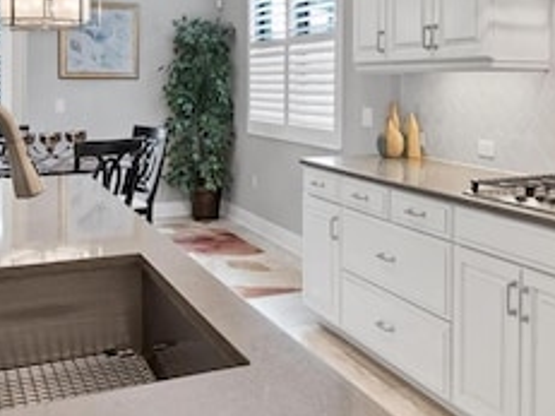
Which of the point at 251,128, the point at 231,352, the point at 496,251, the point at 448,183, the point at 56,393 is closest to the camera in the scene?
the point at 231,352

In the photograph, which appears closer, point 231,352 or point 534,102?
point 231,352

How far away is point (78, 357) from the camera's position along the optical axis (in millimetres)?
1762

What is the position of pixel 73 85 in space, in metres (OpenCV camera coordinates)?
(-1.84, -1.14, 6.82)

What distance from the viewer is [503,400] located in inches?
109

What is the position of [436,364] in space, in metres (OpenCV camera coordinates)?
(0.65, 0.62, 3.14)

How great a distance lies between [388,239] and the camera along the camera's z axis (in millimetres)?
3404

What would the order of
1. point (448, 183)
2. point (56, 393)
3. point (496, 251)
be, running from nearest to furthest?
point (56, 393), point (496, 251), point (448, 183)

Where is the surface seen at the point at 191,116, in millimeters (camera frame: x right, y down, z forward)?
(-784, -865, 6903)

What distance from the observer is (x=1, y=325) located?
66.8 inches

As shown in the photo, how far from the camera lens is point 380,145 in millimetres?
4209

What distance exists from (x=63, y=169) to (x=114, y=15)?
8.18ft

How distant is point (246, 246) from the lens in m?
6.07

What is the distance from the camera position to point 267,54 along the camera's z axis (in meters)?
6.18

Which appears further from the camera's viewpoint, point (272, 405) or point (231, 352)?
point (231, 352)

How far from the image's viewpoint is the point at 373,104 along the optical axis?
467 cm

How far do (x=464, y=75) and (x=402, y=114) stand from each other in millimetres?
631

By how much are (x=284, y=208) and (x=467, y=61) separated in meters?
2.95

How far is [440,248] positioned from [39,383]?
1.82 m

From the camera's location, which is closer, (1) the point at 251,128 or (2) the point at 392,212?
(2) the point at 392,212

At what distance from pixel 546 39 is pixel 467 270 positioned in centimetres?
112

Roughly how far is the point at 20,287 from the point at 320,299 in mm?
2572

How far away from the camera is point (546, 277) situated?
2461mm
